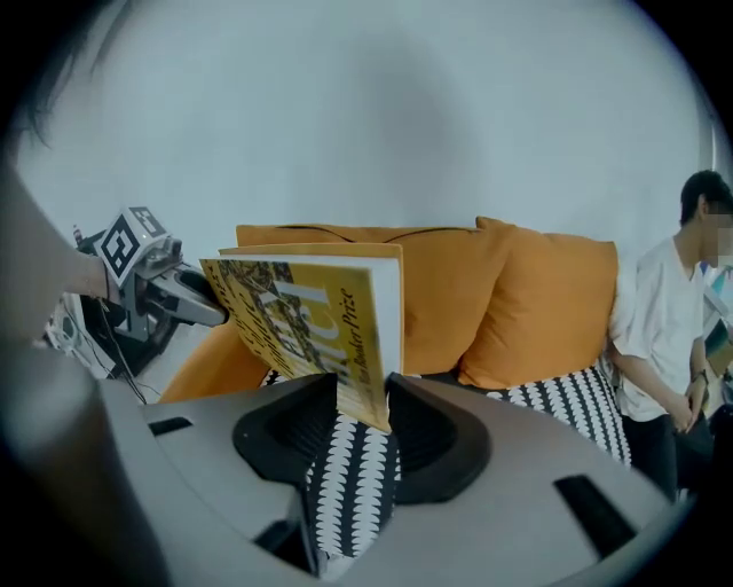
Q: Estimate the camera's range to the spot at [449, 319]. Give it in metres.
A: The camera is separated from the spot at [449, 319] by 0.259 metres.
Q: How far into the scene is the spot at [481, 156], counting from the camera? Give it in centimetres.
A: The spot at [481, 156] sits 31.4 centimetres from the camera.
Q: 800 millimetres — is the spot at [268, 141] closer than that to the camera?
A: yes
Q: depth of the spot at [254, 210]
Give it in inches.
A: Measured from the camera, the spot at [254, 210] is 19.5 inches away.
